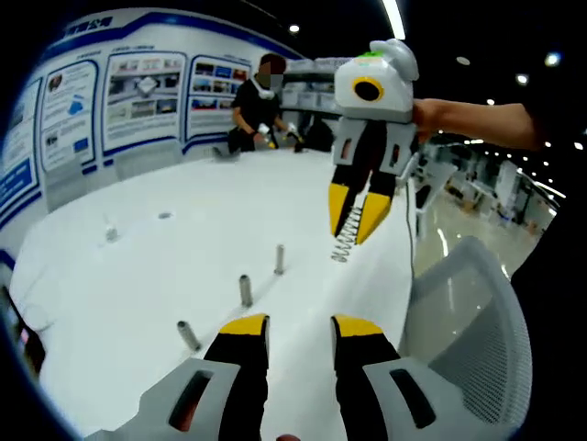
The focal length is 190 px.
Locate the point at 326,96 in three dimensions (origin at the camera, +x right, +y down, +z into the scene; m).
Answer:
(0.397, -1.684, 2.129)

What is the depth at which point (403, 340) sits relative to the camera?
260 millimetres

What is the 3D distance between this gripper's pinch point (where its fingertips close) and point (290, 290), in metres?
0.195

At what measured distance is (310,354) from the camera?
0.209 metres

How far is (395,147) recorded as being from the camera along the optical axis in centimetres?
15.8

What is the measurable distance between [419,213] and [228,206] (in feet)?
3.173

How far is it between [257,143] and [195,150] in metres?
1.094

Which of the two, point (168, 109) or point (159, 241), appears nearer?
point (159, 241)

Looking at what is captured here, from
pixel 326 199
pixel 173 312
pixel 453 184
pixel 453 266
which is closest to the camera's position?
pixel 173 312

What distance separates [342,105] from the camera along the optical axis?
0.163 metres

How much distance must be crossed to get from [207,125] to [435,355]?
2672 millimetres

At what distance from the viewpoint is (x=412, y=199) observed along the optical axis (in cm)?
86.8

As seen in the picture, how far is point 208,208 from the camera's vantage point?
513mm

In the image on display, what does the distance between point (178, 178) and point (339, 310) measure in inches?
31.51

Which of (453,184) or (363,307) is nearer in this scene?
(363,307)

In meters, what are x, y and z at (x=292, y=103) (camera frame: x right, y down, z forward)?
(-0.064, -1.751, 2.425)

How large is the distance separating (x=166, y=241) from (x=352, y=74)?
0.438m

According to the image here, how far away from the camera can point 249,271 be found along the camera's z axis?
329mm

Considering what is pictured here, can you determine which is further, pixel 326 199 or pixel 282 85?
pixel 282 85

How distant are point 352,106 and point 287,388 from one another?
307mm

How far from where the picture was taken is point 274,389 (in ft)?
0.531

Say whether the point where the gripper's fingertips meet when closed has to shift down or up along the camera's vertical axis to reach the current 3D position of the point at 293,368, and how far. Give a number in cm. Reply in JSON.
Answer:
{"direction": "down", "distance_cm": 11.5}

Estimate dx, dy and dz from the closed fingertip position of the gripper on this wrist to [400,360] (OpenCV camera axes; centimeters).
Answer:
(3.6, -0.7, -6.2)

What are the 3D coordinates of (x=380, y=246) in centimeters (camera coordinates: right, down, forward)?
(20.7, 5.4, 44.9)

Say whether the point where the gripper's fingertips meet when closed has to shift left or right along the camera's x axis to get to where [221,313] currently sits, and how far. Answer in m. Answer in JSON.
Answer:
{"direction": "left", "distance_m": 0.111}

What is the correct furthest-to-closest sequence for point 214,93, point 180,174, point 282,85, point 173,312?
point 282,85 → point 214,93 → point 180,174 → point 173,312

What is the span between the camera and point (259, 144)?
1.522 meters
